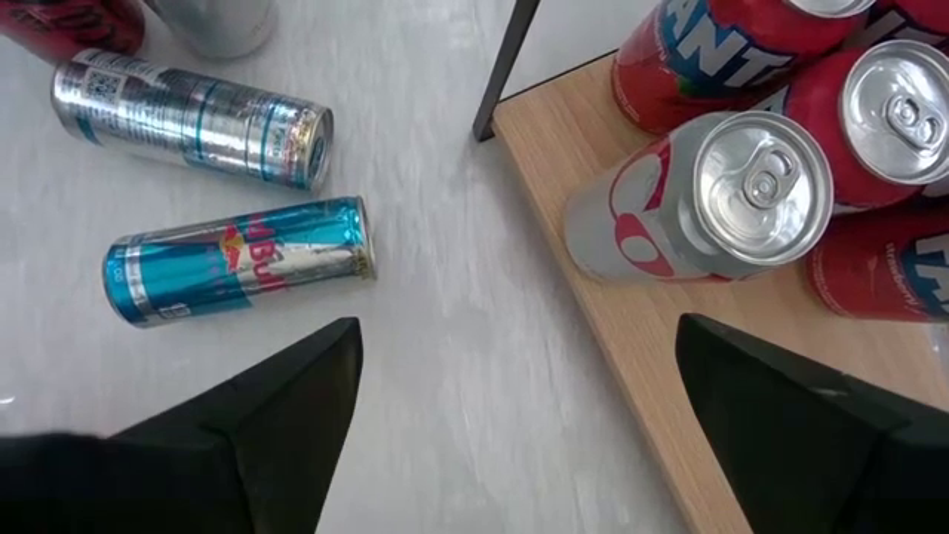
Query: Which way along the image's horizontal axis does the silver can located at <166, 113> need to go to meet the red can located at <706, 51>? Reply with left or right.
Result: right
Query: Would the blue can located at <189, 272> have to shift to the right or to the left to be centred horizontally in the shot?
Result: right
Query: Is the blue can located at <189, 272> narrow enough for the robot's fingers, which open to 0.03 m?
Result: nope
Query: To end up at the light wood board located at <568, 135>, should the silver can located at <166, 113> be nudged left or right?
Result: right
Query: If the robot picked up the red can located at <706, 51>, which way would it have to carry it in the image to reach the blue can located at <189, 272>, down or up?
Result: down
